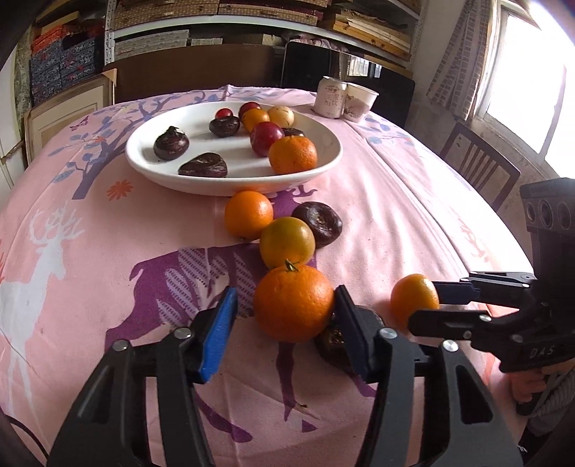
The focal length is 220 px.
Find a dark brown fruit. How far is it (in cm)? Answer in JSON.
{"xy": [326, 226], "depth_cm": 16.8}
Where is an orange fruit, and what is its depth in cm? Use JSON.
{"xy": [292, 297], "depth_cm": 9.8}
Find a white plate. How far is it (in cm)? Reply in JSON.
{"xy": [250, 171], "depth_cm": 22.1}
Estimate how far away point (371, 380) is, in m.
0.062
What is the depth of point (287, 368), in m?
0.111
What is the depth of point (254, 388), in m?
0.100
